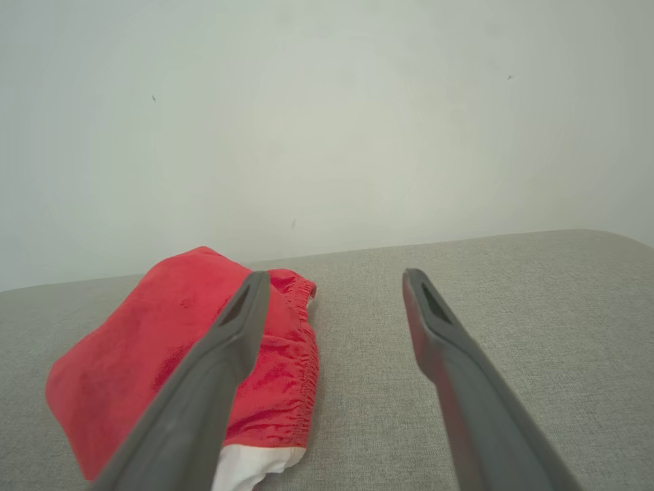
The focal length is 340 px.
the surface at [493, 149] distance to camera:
56.2 cm
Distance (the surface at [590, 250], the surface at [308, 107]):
46.0 cm
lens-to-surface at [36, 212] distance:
68.3 cm
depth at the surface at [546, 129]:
54.0 cm
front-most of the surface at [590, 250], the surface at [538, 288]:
the surface at [538, 288]
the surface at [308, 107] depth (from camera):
57.0 cm
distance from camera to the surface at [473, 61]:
52.0 cm
